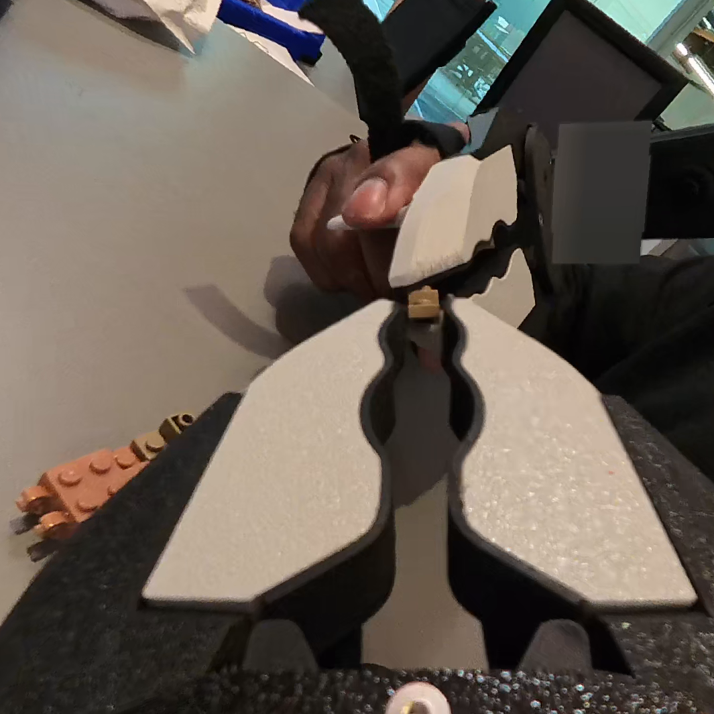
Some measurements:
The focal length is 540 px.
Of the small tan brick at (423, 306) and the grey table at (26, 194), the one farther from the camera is the grey table.
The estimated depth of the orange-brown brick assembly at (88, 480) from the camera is 0.150m.
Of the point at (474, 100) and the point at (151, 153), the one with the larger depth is the point at (474, 100).
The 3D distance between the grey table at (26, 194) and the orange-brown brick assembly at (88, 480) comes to 0.135m.
